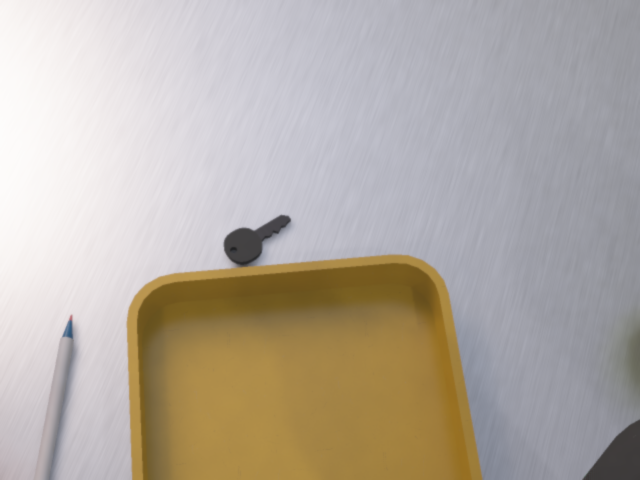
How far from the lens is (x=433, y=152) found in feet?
2.18

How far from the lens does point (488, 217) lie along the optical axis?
64.6 centimetres

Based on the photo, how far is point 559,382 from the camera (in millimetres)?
600

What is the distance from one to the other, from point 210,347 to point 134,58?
0.20 m

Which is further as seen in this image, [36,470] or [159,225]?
[159,225]

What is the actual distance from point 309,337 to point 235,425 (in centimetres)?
6.1

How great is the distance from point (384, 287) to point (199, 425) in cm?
12.4

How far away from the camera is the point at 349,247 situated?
2.081 feet

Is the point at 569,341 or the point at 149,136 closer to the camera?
the point at 569,341

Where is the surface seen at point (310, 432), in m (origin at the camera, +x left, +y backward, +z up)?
(0.005, -0.580, -0.097)

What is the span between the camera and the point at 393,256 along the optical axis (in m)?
0.60

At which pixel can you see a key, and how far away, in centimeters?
[251, 240], 63.1 centimeters

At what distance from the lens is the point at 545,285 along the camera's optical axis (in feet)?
2.06

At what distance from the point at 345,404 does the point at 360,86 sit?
0.20 meters

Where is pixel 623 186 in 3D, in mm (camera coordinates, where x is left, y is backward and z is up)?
(-173, -658, 31)

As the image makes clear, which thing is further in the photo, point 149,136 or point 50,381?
point 149,136

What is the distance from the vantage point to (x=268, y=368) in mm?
596

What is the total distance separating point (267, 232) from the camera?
63.4cm
